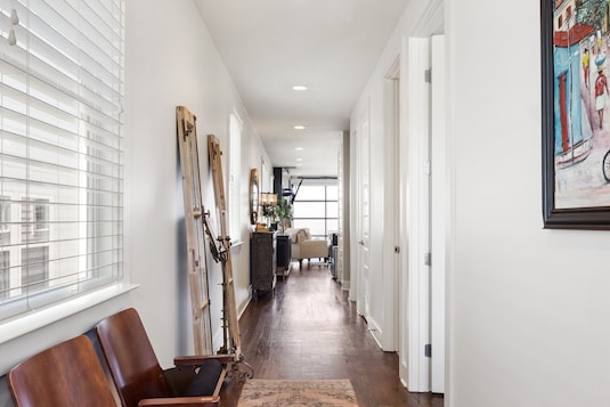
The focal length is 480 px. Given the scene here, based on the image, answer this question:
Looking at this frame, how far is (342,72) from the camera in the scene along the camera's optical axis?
15.6 feet

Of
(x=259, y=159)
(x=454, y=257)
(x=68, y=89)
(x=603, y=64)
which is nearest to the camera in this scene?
(x=603, y=64)

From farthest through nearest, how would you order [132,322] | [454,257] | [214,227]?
[214,227], [454,257], [132,322]

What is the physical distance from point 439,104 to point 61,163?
2297mm

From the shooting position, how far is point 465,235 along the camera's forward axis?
6.98ft

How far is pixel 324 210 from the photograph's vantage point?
15.5m

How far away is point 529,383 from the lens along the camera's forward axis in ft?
4.97

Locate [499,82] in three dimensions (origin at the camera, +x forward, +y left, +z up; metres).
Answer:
(1.74, -0.70, 0.43)

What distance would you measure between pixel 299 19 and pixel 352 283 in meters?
4.12

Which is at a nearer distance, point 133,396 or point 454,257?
point 133,396

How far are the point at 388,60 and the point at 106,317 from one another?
307cm

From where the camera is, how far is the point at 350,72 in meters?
4.75

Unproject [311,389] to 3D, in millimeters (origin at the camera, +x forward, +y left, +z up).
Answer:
(3160, -45, -1235)

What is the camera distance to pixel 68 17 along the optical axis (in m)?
1.55

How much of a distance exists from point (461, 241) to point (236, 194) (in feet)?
11.4

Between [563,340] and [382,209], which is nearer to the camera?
[563,340]

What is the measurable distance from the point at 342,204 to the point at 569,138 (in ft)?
21.1

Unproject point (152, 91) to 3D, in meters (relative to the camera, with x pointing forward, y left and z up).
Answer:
(2.31, 0.73, 0.53)

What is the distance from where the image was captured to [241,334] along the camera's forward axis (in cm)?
466

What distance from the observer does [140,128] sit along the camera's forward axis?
7.01 ft

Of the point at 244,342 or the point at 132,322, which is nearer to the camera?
the point at 132,322

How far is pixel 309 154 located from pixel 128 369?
916 cm

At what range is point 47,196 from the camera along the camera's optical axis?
55.8 inches
